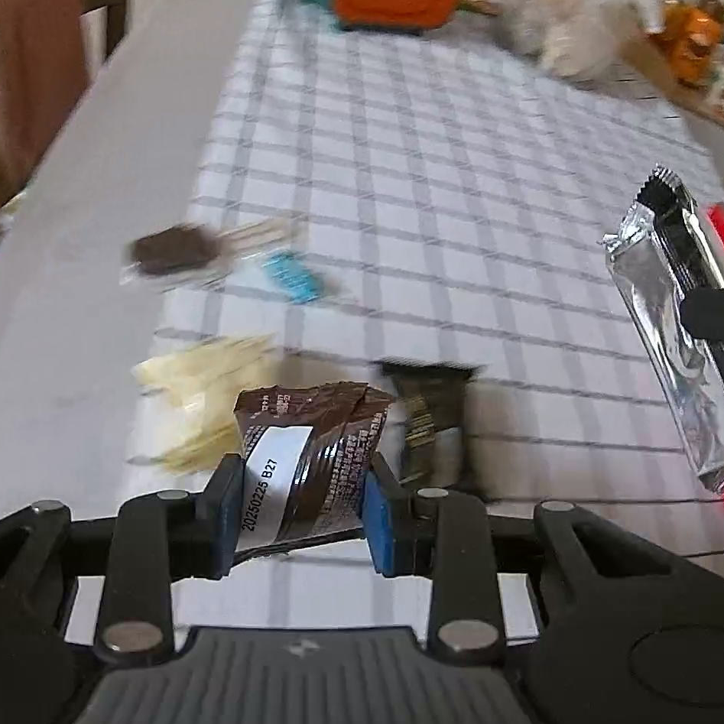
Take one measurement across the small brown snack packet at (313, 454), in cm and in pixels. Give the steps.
Physical size ≈ 3.7 cm
Edges: (313, 386), (314, 537)
Size in pixels = √((314 − 313)² + (537 − 386)²) = 151 px
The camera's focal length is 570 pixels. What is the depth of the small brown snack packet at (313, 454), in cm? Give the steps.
Depth = focal length × physical size ÷ size in pixels = 570 × 3.7 ÷ 151 = 14.0 cm
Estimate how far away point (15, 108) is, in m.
0.593
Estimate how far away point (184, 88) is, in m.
0.478
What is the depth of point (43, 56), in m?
0.593
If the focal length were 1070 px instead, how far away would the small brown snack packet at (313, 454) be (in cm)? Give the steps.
Depth = focal length × physical size ÷ size in pixels = 1070 × 3.7 ÷ 151 = 26.2 cm
